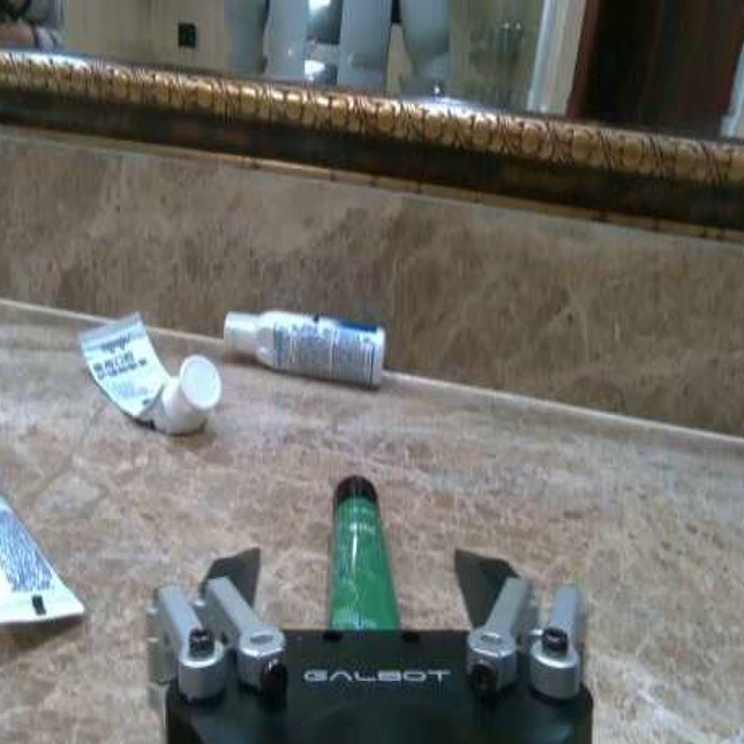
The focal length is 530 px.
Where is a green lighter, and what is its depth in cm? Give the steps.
Position in the image: (362, 560)
Opposite edges: (331, 552), (388, 552)
Span in pixels = 388 − 331 = 57 px
True span ≈ 2.5 cm
Depth = focal length × true span ÷ span in pixels = 530 × 2.5 ÷ 57 = 23.2 cm
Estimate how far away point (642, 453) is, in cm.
41.0
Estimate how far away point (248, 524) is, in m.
0.275
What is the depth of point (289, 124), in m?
0.449
